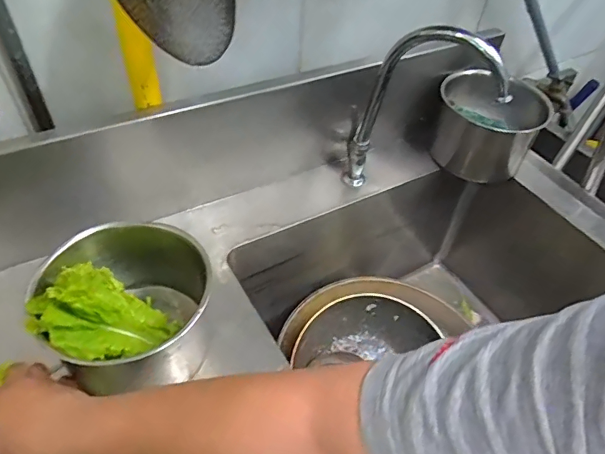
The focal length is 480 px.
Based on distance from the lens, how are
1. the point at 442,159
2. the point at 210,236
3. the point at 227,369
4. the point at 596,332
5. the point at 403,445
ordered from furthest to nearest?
the point at 442,159, the point at 210,236, the point at 227,369, the point at 403,445, the point at 596,332

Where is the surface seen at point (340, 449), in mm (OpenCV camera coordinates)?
(23, 138, 295)

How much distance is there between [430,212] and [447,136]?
25.2 cm

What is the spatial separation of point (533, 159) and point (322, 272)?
423 mm

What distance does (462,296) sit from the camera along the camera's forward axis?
101.1cm

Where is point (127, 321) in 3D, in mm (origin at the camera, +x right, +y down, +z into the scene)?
(-184, 100, 501)

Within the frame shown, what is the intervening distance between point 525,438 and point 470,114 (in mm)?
690

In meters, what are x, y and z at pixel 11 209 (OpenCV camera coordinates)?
(-0.347, -0.021, 0.567)

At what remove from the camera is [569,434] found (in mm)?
214

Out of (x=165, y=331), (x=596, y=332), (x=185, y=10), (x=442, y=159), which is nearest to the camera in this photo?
(x=596, y=332)

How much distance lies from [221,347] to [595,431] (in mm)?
455

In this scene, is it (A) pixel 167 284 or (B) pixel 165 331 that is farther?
(A) pixel 167 284

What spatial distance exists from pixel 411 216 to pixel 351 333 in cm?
30.0

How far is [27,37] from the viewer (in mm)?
515

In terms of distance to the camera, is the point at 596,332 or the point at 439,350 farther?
the point at 439,350

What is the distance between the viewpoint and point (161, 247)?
0.55 metres

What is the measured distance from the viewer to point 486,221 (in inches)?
36.45

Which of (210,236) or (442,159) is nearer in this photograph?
(210,236)

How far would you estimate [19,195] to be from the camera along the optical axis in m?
0.56

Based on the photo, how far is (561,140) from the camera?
1.28 meters

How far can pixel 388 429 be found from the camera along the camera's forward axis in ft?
0.89

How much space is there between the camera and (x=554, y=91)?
3.547ft

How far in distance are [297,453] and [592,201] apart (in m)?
0.68
